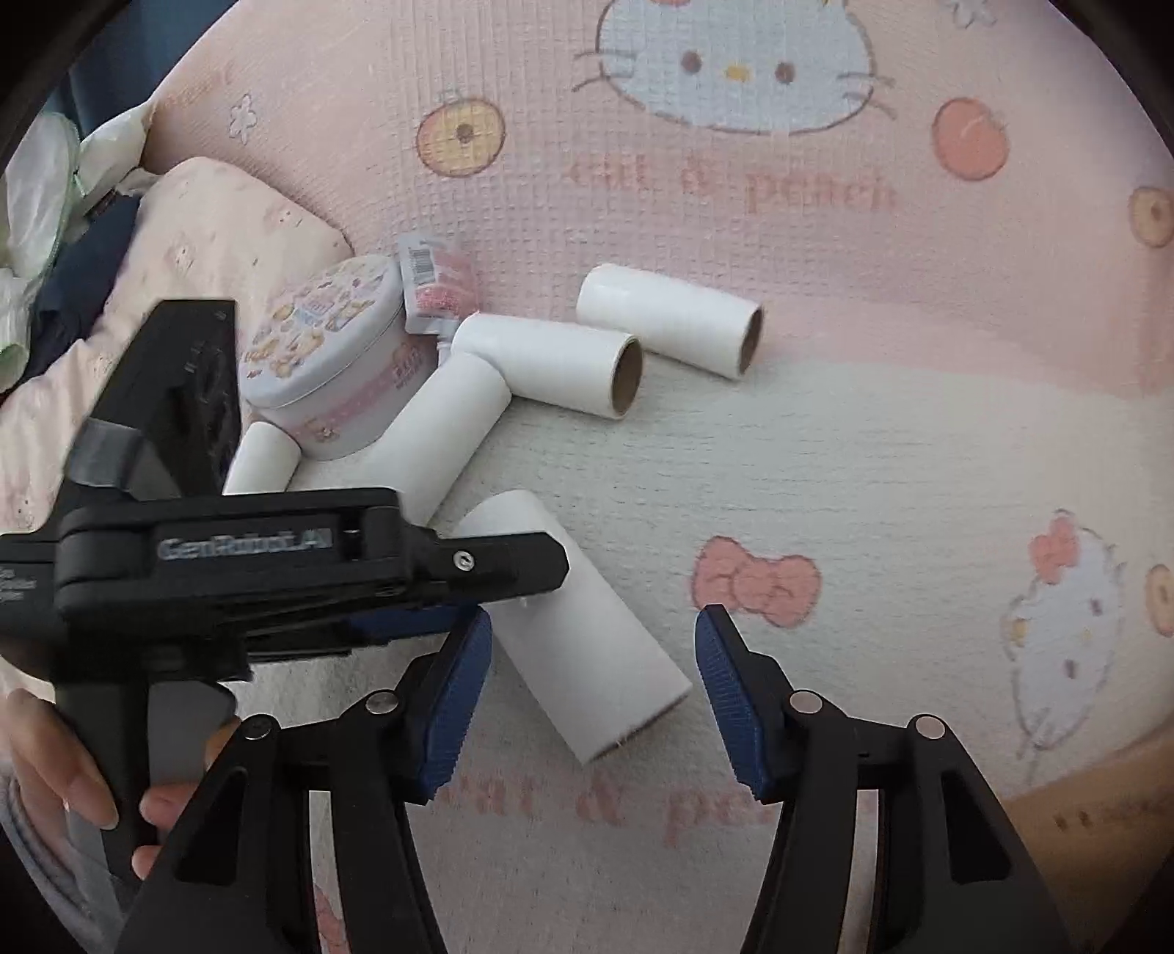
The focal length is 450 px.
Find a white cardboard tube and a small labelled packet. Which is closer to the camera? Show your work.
White cardboard tube: at (593, 667), depth ≈ 13.3 cm
Small labelled packet: at (438, 273), depth ≈ 24.2 cm
Compare the depths: 13.3 < 24.2
Closer: white cardboard tube
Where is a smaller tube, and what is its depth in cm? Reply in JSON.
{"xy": [572, 365], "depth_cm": 20.4}
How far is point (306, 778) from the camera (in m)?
0.06
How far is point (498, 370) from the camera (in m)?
0.22
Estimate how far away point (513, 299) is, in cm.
28.5
